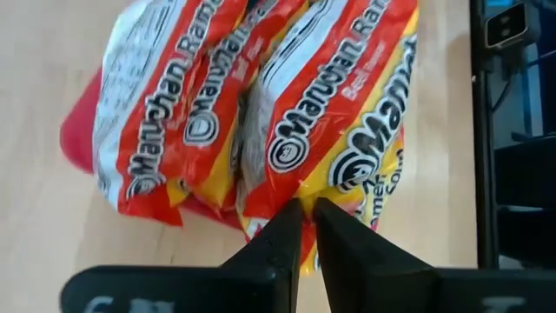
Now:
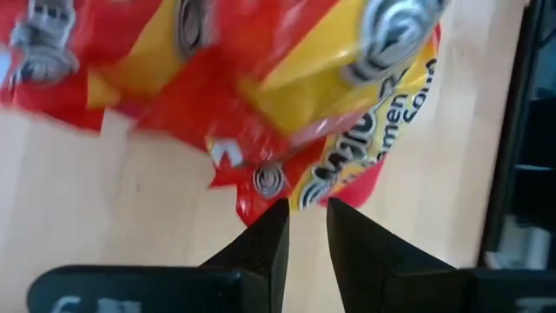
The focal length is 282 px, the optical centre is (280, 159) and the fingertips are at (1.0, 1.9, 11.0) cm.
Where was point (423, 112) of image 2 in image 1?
[406, 176]
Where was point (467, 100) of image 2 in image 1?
[442, 160]
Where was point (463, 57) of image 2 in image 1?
[432, 127]
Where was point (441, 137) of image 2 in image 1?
[426, 195]
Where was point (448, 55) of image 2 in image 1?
[419, 128]
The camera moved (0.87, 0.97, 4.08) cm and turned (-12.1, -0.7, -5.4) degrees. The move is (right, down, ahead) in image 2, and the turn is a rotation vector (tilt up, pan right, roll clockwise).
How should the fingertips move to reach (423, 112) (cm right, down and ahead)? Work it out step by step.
Same point in image 1: (406, 176)
Lens distortion: small
Without the rotation = (406, 176) rotated by (12.1, 0.7, 5.4) degrees = (411, 128)
Parallax in y = 128 - 112 = 16 px
Pixels from centre = 128 - 159 = -31 px
Depth = (focal length * move down - pixels from centre * move ahead) / parallax = (282 * 0.97 - (-31) * 4.08) / 16 = (273.54 - (-126.48)) / 16 = 400.02 / 16 = 25.0 cm
Right of the camera = (x - centre x) * depth / focal length = (423 - 280) * 25.0 / 282 = 12.7 cm
Down from the camera = (y - centre y) * depth / focal length = (112 - 159) * 25.0 / 282 = -4.2 cm
Offset = (right, down, depth) - fingertips = (12.7, -4.2, 25.0) - (1.0, 1.9, 11.0) = (11.7, -6.1, 14.0) cm
Would the fingertips close on that exact spot? no
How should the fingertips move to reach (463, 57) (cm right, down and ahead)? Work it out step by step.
Same point in image 1: (432, 127)
Lens distortion: small
Without the rotation = (432, 127) rotated by (12.1, 0.7, 5.4) degrees = (448, 80)
Parallax in y = 80 - 57 = 23 px
Pixels from centre = 80 - 159 = -79 px
Depth = (focal length * move down - pixels from centre * move ahead) / parallax = (282 * 0.97 - (-79) * 4.08) / 23 = (273.54 - (-322.32)) / 23 = 595.86 / 23 = 25.9 cm
Right of the camera ~ 17.0 cm
Down from the camera ~ -9.4 cm
Offset = (right, down, depth) - fingertips = (17.0, -9.4, 25.9) - (1.0, 1.9, 11.0) = (16.0, -11.3, 14.9) cm
Would the fingertips close on that exact spot? no
